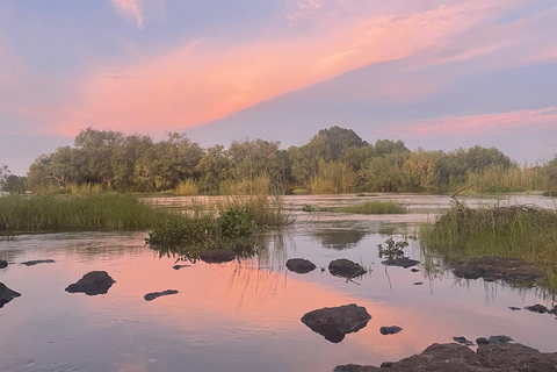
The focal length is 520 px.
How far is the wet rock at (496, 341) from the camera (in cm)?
417.2
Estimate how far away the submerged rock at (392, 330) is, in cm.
451.6
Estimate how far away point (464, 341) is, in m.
4.211
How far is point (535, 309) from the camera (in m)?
5.152
